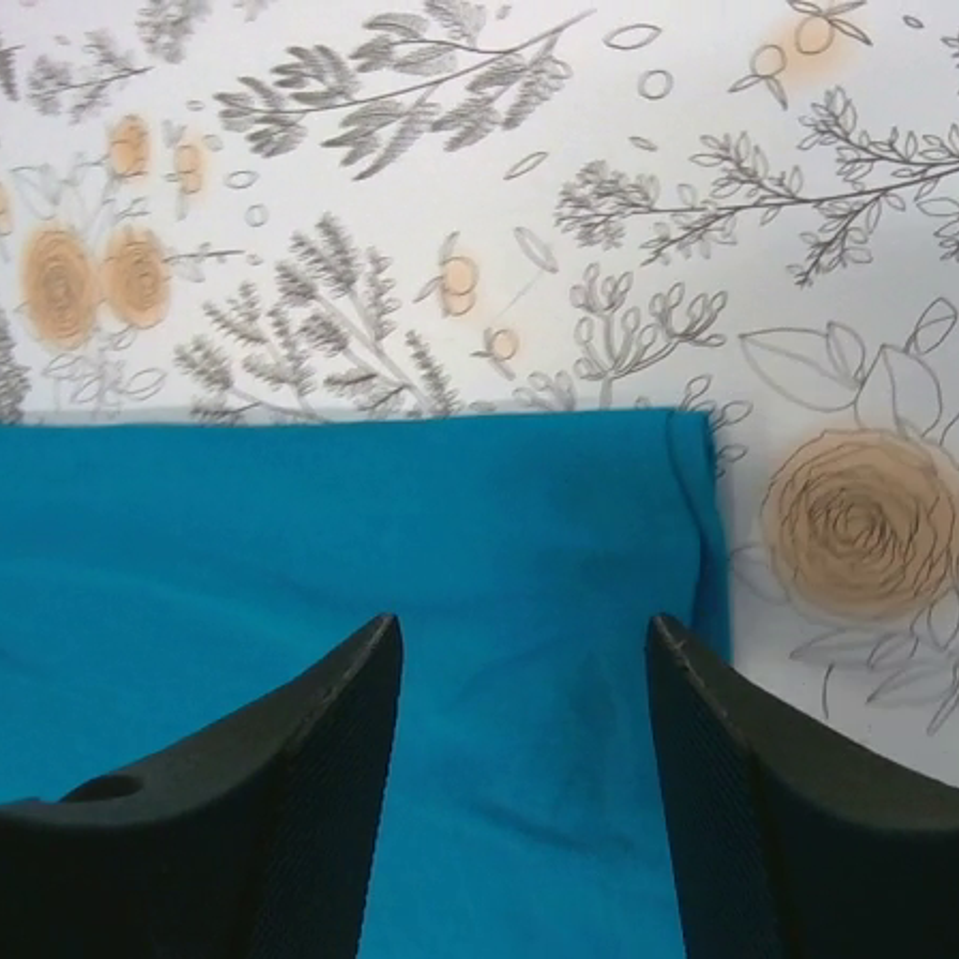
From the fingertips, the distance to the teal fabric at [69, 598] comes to 8.8 in.
